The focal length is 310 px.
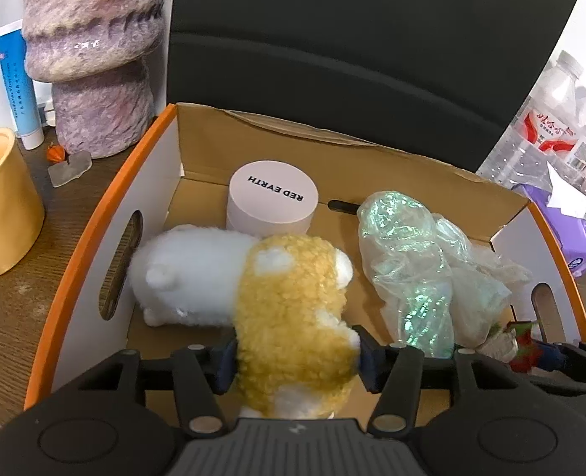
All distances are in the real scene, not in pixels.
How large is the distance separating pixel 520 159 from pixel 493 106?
5.78 inches

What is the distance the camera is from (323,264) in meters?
0.143

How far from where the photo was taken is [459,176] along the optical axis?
22.5 cm

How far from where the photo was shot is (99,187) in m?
0.232

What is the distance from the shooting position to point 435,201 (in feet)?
0.810

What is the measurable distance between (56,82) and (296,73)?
0.663ft

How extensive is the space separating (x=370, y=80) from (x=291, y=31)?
2.36 inches

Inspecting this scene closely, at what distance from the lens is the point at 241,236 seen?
6.18 inches

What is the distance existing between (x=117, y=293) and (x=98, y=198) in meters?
0.121

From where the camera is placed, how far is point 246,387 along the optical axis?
0.361 feet

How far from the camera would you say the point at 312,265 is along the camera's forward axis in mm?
139

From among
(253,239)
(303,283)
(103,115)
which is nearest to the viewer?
(303,283)

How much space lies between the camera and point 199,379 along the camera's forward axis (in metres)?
0.077

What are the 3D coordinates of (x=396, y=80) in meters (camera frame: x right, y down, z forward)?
(0.066, -0.104, 0.180)

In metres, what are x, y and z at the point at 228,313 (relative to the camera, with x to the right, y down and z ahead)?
(-0.030, 0.034, 0.139)

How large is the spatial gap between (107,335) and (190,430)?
10.9 centimetres

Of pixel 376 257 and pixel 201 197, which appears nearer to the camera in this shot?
pixel 376 257

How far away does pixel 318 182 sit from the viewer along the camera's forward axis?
0.240m

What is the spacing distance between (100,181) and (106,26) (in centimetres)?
13.4

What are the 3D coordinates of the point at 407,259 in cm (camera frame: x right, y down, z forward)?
(7.1, 1.3, 18.6)

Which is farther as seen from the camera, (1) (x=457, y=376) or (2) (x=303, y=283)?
(2) (x=303, y=283)

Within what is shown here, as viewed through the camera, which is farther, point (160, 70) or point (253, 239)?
point (160, 70)

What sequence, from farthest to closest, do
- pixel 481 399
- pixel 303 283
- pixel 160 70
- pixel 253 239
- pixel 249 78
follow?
pixel 160 70 > pixel 249 78 > pixel 253 239 > pixel 303 283 > pixel 481 399
